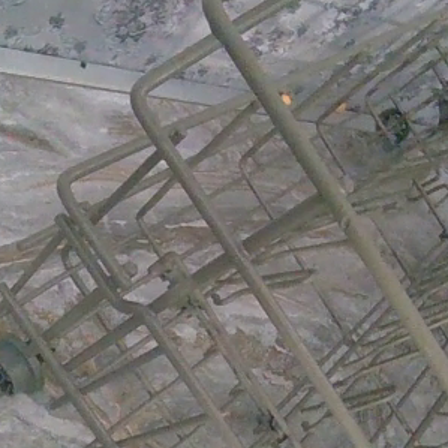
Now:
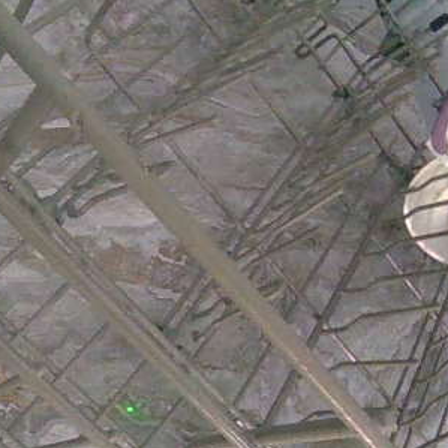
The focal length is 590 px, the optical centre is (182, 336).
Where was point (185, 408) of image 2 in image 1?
out of view
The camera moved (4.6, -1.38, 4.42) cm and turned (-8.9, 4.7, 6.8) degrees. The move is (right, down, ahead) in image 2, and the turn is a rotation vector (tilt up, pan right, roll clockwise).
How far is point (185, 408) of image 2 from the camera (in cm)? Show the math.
Same point in image 1: out of view, so can't triangulate
Depth ≈ 38.5 cm
